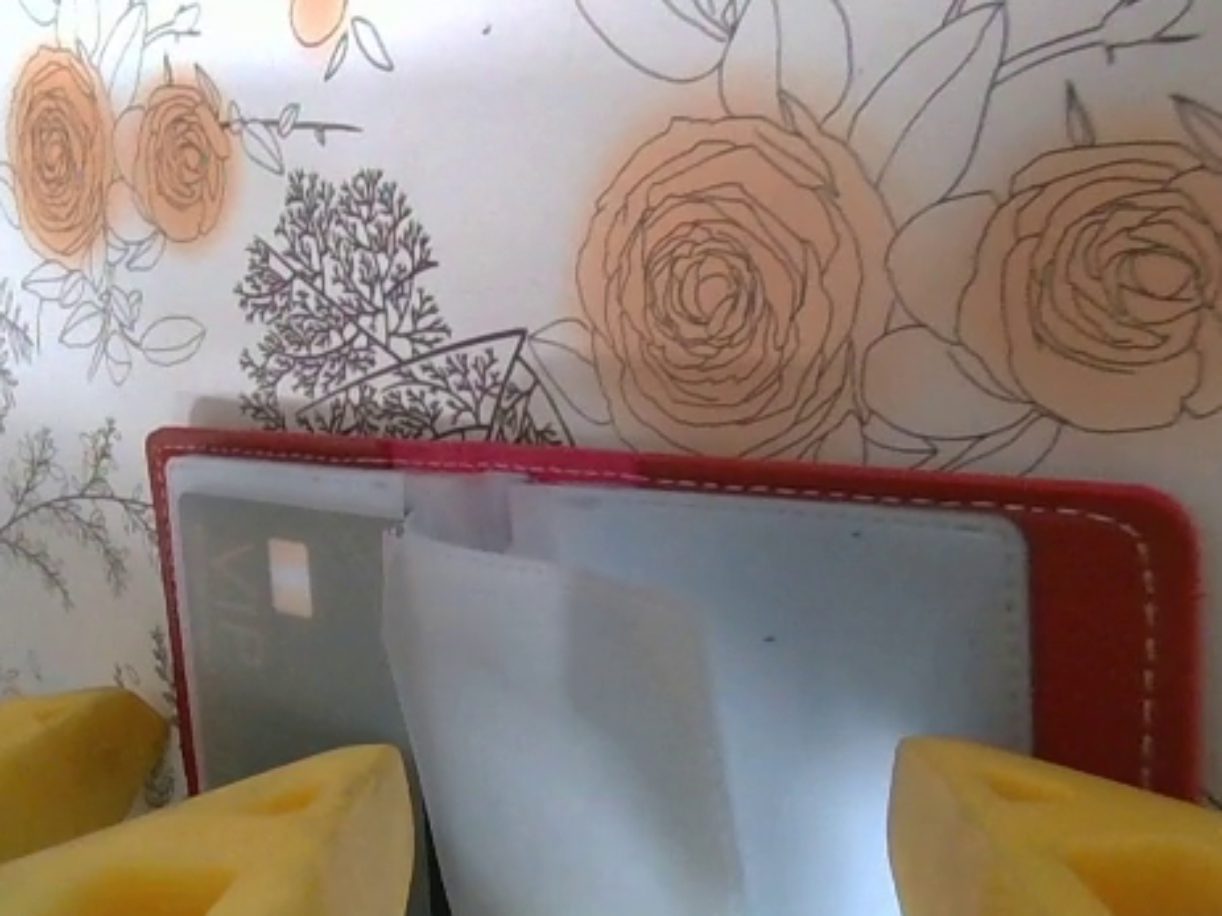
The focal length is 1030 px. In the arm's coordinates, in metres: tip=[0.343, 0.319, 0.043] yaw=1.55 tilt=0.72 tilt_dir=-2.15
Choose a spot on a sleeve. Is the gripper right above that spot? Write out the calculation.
Sleeve: at (275, 608)
Going straight down, the gripper lands at: (773, 708)
Error right in the picture: about -0.078 m
Error up in the picture: about 0.000 m
Picture right, in the arm's axes = (cos(yaw), sin(yaw)) = (cos(1.55), sin(1.55)) = (0.021, 1.000)
Picture up, in the arm's axes = (-sin(yaw), cos(yaw)) = (-1.000, 0.021)
Move = error right * picture right + error up * picture up = -0.078 * (0.021, 1.000) + 0.000 * (-1.000, 0.021) = (-0.002, -0.078) m
New position = tip + move = (0.343, 0.319) + (-0.002, -0.078) = (0.341, 0.241) m
Length of the move = sqrt((-0.002)^2 + (-0.078)^2) = 0.078 m
Lined up (within 0.02 m)? 0.078 >= 0.02, so no
